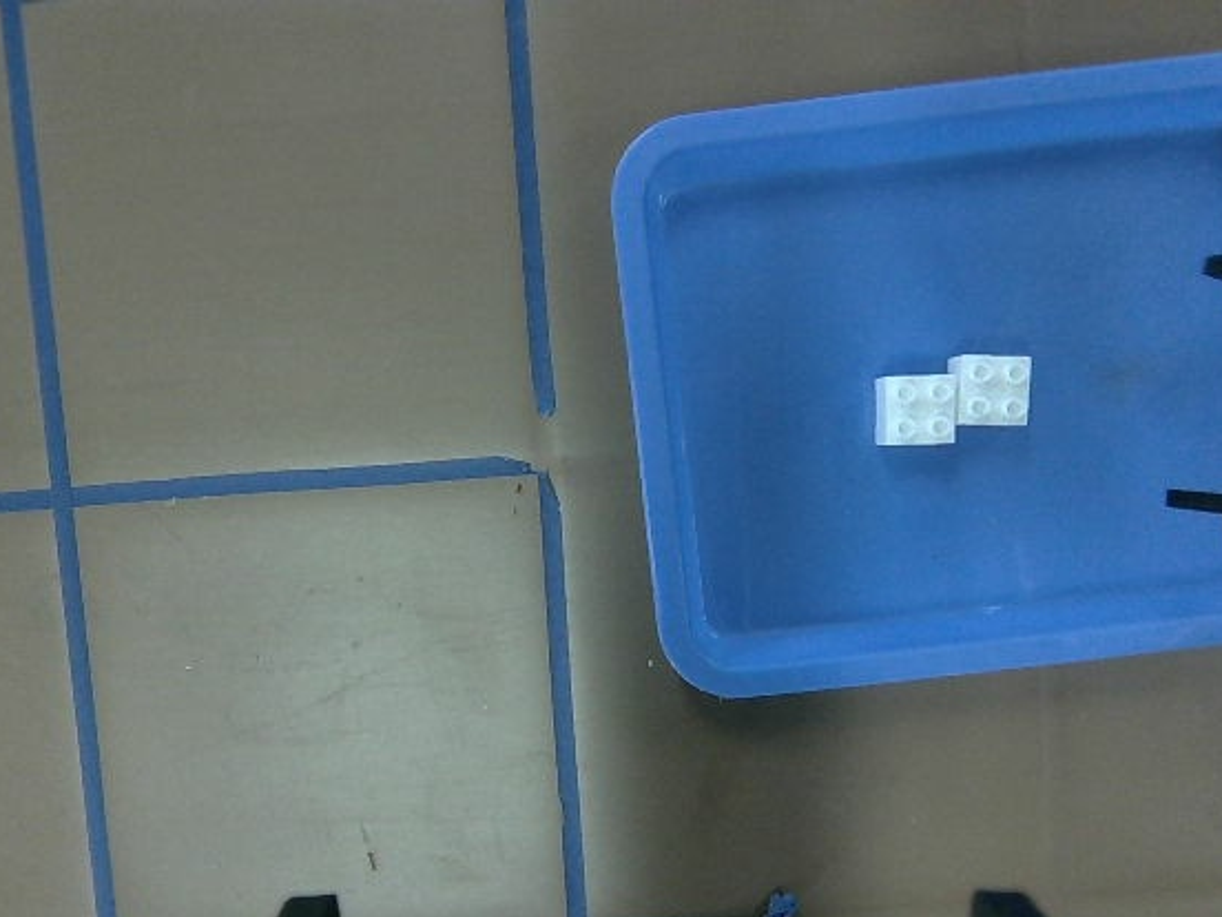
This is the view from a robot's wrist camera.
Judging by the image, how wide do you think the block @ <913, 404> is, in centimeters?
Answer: 4 centimeters
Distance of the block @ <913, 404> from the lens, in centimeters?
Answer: 48 centimeters
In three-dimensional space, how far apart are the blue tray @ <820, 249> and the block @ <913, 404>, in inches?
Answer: 3 inches
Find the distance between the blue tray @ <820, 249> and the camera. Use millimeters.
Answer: 490 millimeters
